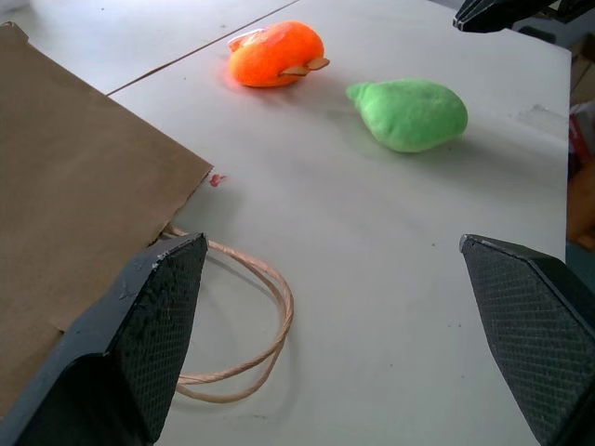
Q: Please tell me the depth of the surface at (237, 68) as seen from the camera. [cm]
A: Around 33.7 cm.
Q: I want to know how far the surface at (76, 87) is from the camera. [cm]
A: Around 24.1 cm.
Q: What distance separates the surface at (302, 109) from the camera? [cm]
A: Around 34.6 cm.
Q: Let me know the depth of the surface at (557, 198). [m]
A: Around 0.329 m.
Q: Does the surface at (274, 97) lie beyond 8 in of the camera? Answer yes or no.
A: Yes.
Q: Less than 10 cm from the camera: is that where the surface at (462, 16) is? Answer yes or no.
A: No.
